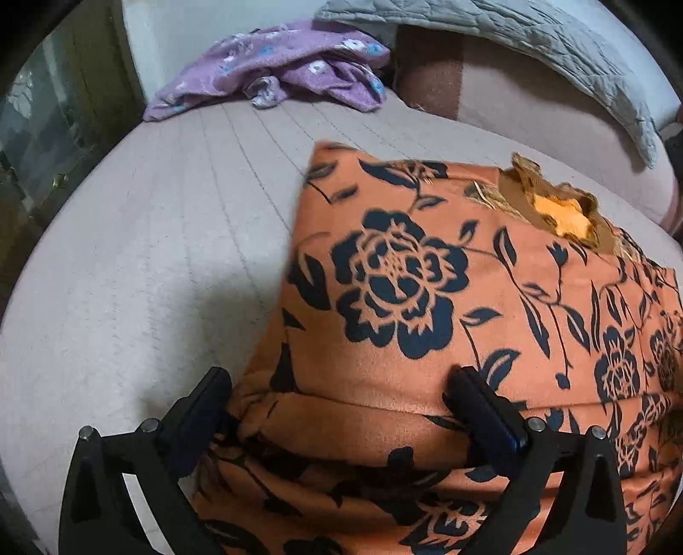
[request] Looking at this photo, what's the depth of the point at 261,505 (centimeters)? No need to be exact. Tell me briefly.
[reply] Seen from the camera, the point at 261,505 lies at a depth of 7 cm.
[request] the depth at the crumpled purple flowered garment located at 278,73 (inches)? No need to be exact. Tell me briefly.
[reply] The depth of the crumpled purple flowered garment located at 278,73 is 9 in.
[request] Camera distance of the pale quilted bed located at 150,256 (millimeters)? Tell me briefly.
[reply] In camera coordinates, the pale quilted bed located at 150,256 has a depth of 139 mm.
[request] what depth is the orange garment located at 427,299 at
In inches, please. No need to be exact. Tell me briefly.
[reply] The z-distance from the camera to the orange garment located at 427,299 is 5 in.
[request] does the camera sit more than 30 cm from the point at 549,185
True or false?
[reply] false
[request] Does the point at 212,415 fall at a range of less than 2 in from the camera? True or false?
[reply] false
